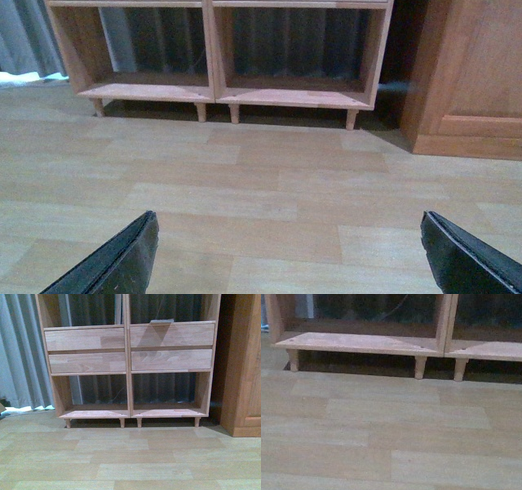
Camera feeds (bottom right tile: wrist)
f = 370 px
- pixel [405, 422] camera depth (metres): 1.07
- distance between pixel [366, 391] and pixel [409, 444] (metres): 0.31
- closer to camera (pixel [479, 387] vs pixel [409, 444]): pixel [409, 444]
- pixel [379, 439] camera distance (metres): 1.00
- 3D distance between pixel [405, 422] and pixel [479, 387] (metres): 0.35
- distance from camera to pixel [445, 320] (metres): 1.27
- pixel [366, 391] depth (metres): 1.22
